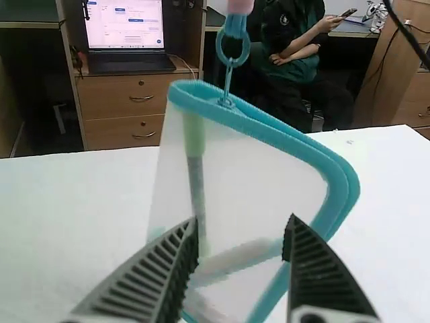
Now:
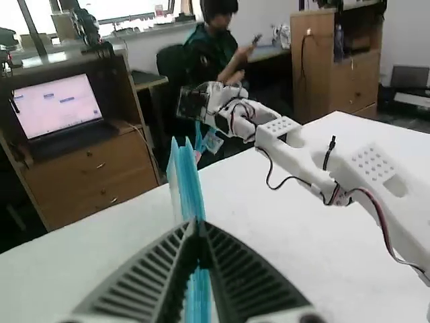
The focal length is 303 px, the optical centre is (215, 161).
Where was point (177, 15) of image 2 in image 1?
out of view
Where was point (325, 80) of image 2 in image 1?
[404, 81]
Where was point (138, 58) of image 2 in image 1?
out of view
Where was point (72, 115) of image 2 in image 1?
[136, 37]
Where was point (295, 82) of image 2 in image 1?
[371, 73]
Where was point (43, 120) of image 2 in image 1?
[108, 34]
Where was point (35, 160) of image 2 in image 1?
[91, 72]
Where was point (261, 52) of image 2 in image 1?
[346, 29]
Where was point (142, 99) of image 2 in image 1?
[206, 42]
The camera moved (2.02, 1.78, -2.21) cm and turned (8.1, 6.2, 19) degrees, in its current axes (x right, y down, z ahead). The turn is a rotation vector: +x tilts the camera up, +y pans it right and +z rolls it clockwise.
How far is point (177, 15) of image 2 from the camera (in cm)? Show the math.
Same point in image 1: out of view, so can't triangulate
Depth by eye ≈ 213.1 cm
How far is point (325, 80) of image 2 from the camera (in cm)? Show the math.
Same point in image 1: (404, 81)
Lens distortion: small
With the camera's turn undone = (404, 81) rotated by (-8.1, -6.2, -19) degrees = (330, 81)
Disparity in x = 330 − 325 = 5 px, too small to triangulate
Depth by eye ≈ 189.5 cm
